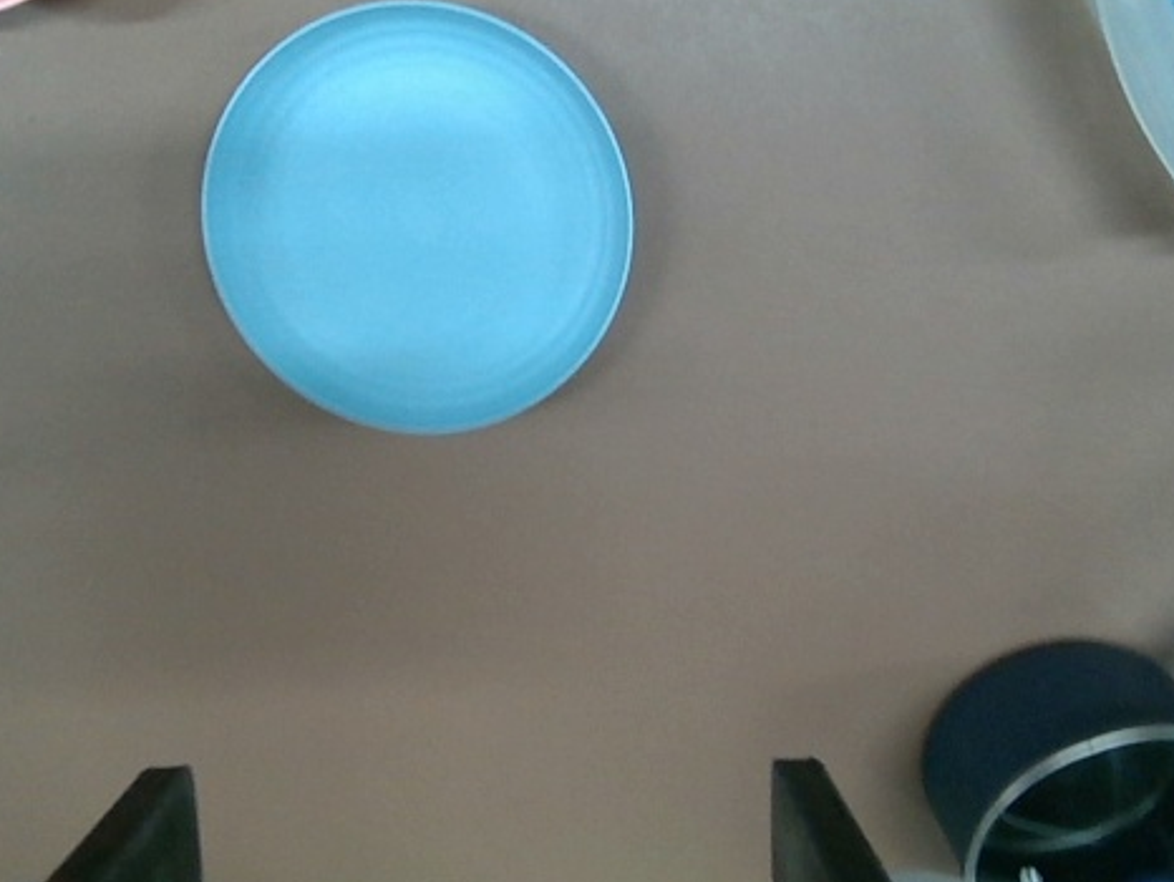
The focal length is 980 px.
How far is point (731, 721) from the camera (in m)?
0.565
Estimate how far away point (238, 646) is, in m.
0.549
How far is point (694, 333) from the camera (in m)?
0.483
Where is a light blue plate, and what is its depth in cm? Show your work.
Position in the image: (414, 215)
Opposite edges: (418, 1), (418, 434)
Apparent size = 434 - 1 = 433 px
Physical size ≈ 19.9 cm
Distance = focal length × physical size / apparent size = 980 × 19.9 / 433 = 45.0 cm
